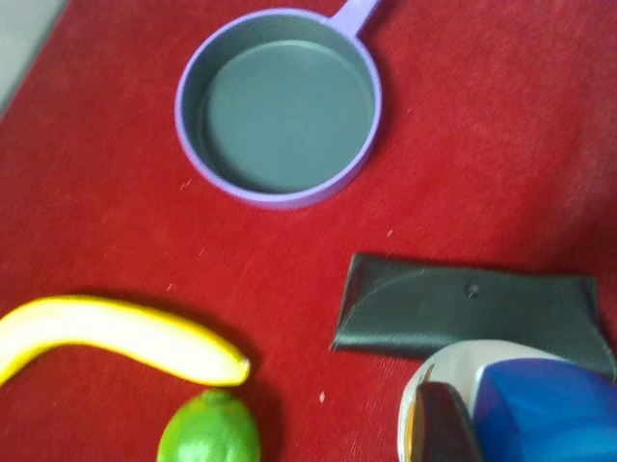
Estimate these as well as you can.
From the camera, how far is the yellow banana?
It's roughly 37.5 centimetres from the lens.
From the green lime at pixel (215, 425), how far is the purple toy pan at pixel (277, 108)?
approx 22.9 centimetres
